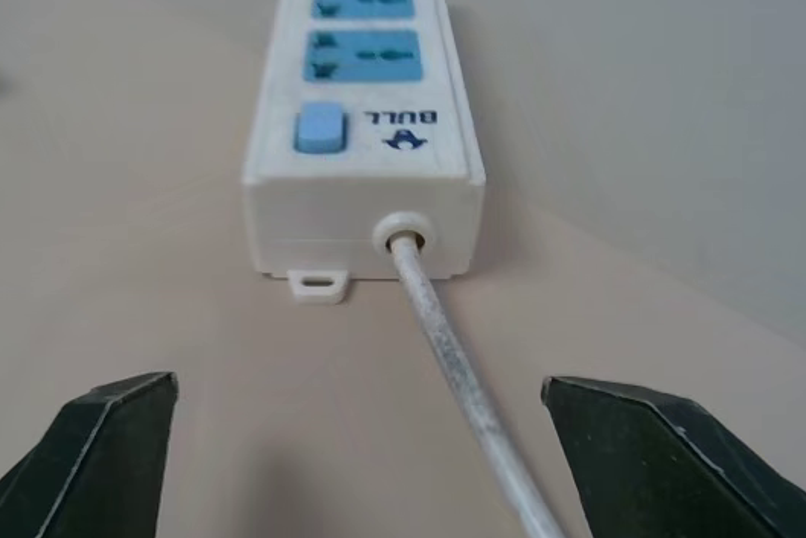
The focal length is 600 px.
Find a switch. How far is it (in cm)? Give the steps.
Location: (320, 122)
Opposite edges: (296, 128), (345, 128)
Apparent span = 345 - 296 = 49 px
True span ≈ 1.2 cm
Distance = focal length × true span / apparent span = 600 × 1.2 / 49 = 14.7 cm
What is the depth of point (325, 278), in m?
0.15
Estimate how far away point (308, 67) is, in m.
0.16
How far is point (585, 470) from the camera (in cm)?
9.0
